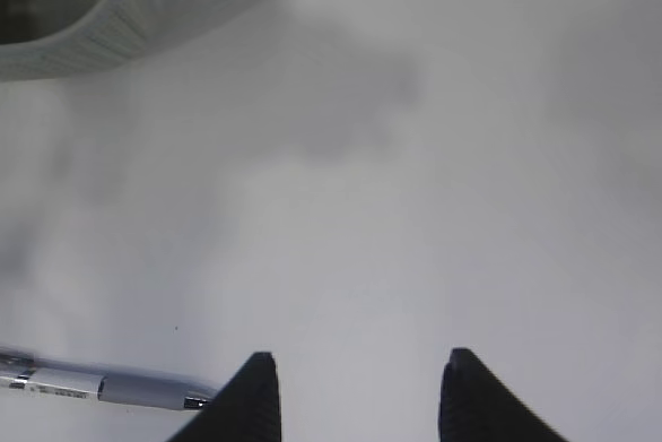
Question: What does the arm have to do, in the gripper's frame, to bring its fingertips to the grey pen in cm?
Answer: left by 15.7 cm, then down by 8.9 cm, then forward by 12.1 cm

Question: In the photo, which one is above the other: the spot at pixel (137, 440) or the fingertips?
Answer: the fingertips

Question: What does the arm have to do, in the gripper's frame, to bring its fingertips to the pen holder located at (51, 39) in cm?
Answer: left by 9.2 cm, then up by 6.1 cm, then forward by 8.5 cm

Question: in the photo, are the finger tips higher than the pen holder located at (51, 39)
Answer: no

